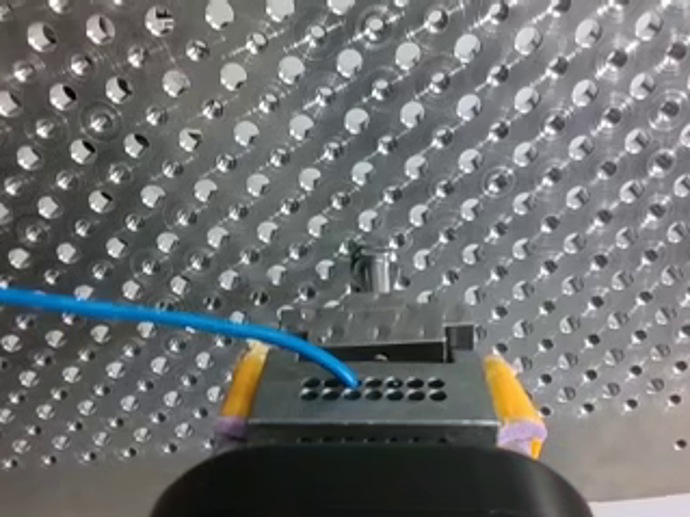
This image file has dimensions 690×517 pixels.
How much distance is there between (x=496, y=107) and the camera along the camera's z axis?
226 millimetres

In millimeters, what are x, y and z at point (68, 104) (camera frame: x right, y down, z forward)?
(-95, -53, 230)

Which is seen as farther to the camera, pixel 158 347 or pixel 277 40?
pixel 158 347

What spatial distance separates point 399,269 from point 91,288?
4.89 inches

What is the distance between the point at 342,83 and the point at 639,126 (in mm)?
105

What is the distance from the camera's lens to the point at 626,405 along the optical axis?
29.5 centimetres

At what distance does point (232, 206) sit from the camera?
0.811ft

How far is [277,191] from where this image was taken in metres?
0.243

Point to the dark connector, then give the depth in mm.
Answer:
(370,392), 115 mm

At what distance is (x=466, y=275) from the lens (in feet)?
0.853

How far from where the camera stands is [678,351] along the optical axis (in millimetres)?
277

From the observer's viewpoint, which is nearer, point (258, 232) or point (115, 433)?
point (258, 232)

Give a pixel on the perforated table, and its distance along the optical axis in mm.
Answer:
(606, 163), 237 mm

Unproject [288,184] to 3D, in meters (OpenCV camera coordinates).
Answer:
(-0.021, -0.027, 0.242)

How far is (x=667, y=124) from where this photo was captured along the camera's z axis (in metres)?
0.228

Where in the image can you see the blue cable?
(122, 312)

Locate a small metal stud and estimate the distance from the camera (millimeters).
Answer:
(370, 264), 251 millimeters

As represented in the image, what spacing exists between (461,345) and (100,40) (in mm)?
162

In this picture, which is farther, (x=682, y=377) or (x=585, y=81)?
(x=682, y=377)

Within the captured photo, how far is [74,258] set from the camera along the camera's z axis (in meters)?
0.260

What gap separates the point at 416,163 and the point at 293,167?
1.77 inches
